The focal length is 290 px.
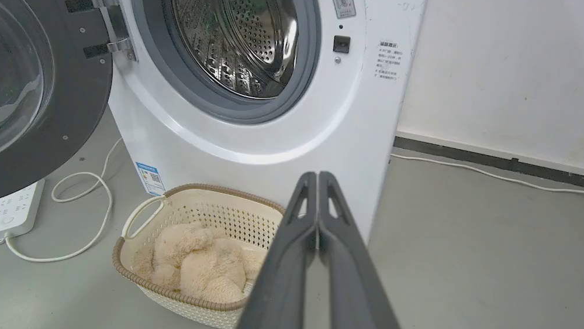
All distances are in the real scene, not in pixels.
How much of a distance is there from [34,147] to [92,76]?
15.5cm

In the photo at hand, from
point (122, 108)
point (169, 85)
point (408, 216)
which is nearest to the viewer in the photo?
point (169, 85)

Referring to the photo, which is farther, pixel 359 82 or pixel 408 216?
pixel 408 216

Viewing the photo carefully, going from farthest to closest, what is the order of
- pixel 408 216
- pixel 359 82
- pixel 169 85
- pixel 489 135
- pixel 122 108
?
1. pixel 489 135
2. pixel 408 216
3. pixel 122 108
4. pixel 169 85
5. pixel 359 82

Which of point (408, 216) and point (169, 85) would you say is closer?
point (169, 85)

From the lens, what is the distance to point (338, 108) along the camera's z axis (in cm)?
44.7

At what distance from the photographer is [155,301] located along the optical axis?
1.816 ft

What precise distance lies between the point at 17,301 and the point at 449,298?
36.16 inches

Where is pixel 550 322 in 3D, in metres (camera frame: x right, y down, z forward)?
(0.529, 0.325, 0.535)

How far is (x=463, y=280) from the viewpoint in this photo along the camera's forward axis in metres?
0.622

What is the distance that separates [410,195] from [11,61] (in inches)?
35.88

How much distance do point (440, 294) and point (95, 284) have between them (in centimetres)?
75.0

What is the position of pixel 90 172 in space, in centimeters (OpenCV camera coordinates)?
(-64.8, 2.7, 95.7)

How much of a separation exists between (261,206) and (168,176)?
0.263 metres

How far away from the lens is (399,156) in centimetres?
99.1

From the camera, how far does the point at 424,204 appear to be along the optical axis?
0.812 meters

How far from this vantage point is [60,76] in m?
0.486

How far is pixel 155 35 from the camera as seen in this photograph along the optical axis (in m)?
0.527

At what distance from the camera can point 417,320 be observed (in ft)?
1.840

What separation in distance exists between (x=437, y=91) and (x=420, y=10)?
2.052 ft

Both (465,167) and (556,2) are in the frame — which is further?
(465,167)

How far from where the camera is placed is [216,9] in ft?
2.230

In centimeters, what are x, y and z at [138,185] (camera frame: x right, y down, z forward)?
(-46.2, 6.4, 89.2)
